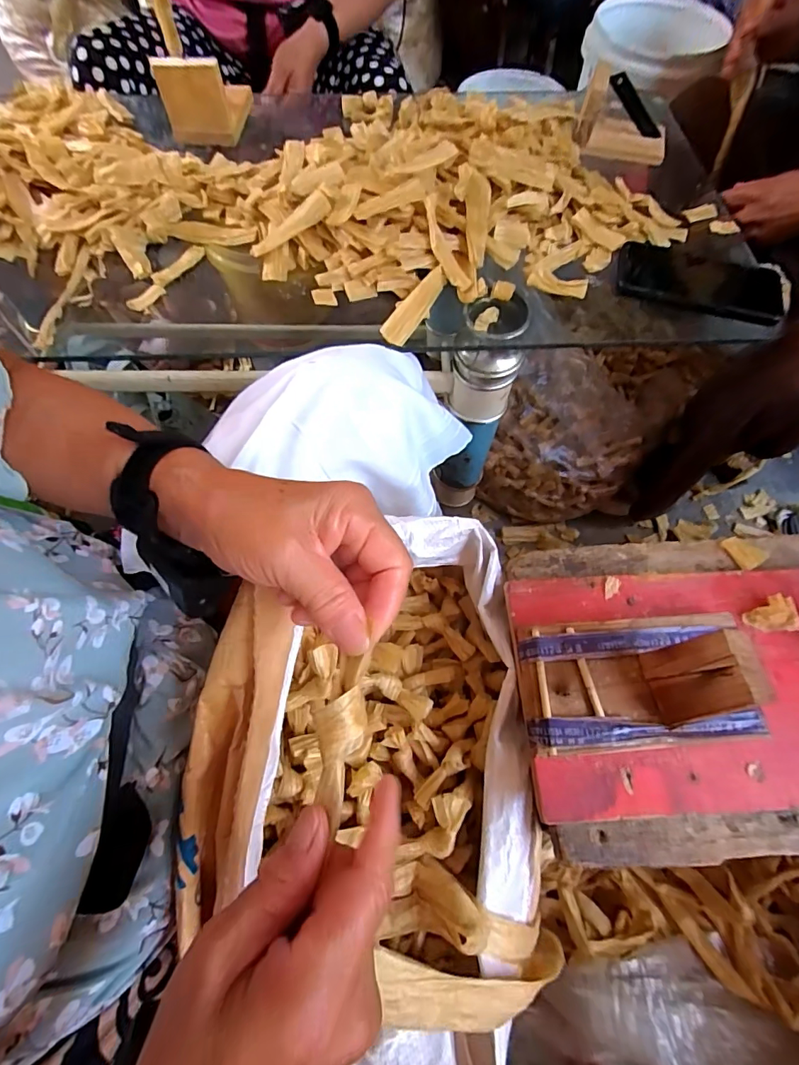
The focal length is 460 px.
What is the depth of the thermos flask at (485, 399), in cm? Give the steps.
Edge pixels: (516, 291), (442, 505)
Real size: about 30.2 cm
Apparent size = sqrt((516 - 442)^2 + (505 - 291)^2) = 226 px
Depth = focal length * real size / apparent size = 460 * 30.2 / 226 = 61.5 cm
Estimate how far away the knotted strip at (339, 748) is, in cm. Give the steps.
Edge pixels: (342, 657), (332, 837)
Real size: about 8.3 cm
Apparent size = sqrt((342 - 332)^2 + (837 - 657)^2) = 180 px
Depth = focal length * real size / apparent size = 460 * 8.3 / 180 = 21.2 cm
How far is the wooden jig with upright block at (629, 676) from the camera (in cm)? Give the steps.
Edge pixels: (520, 694), (763, 672)
Real size: about 15.9 cm
Apparent size = sqrt((763 - 520)^2 + (694 - 672)^2) = 244 px
Depth = focal length * real size / apparent size = 460 * 15.9 / 244 = 30.0 cm
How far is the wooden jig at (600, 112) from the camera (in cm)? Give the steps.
Edge pixels: (606, 65), (606, 161)
Real size: about 12.5 cm
Apparent size = 161 - 65 = 96 px
Depth = focal length * real size / apparent size = 460 * 12.5 / 96 = 59.9 cm
